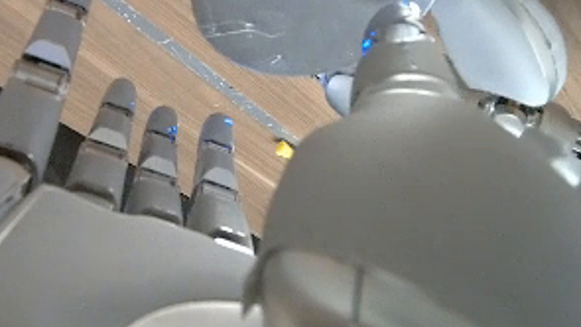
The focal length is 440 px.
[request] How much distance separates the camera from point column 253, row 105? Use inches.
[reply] approximately 17.7 in
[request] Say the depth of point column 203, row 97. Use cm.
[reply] approximately 44.7 cm
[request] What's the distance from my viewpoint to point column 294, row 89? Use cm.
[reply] approximately 42.0 cm
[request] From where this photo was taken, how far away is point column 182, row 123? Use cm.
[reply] approximately 49.8 cm
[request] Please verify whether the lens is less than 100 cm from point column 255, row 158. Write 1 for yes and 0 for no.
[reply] 1
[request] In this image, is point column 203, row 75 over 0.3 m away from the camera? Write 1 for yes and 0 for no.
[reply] 1
